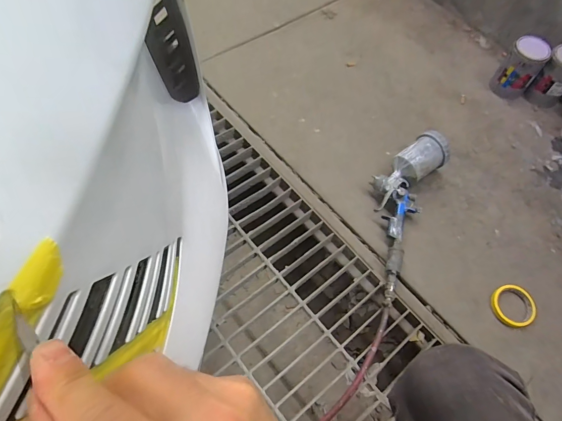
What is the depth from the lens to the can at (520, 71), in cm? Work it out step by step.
Opposite edges: (540, 37), (498, 96)
True size across the view ≈ 21.7 cm
Size in the image = √((540 - 498)² + (96 - 37)²) = 72 px
Focal length ≈ 330 px
Depth = focal length × true size / size in the image = 330 × 21.7 / 72 = 99.5 cm
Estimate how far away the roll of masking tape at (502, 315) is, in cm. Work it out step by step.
Opposite edges: (490, 306), (536, 306)
True size across the view ≈ 10.5 cm
Size in the image = 536 - 490 = 46 px
Depth = focal length × true size / size in the image = 330 × 10.5 / 46 = 75.3 cm
